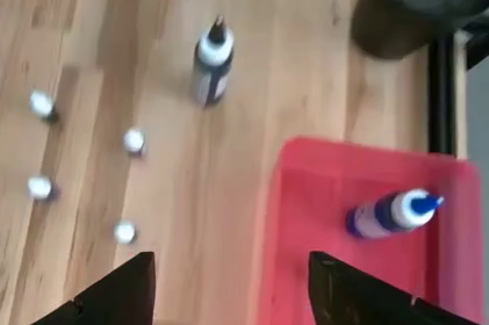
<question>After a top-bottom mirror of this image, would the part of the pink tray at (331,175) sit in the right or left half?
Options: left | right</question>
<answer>right</answer>
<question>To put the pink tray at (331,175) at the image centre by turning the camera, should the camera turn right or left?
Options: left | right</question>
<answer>right</answer>
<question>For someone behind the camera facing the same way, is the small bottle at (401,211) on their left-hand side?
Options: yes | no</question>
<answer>no</answer>
